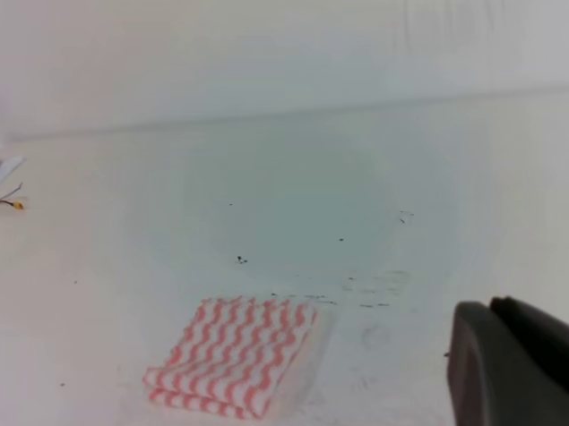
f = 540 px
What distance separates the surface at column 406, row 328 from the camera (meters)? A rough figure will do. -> It's 0.38 m away.
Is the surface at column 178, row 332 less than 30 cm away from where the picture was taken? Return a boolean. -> False
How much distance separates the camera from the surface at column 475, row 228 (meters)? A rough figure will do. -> Close to 0.47 m.
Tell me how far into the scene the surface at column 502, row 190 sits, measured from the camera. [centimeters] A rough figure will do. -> Roughly 52 cm from the viewpoint.
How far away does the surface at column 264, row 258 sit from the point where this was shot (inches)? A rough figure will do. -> It's roughly 20 in from the lens.
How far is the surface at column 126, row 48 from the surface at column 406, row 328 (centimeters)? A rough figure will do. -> That's roughly 69 cm.
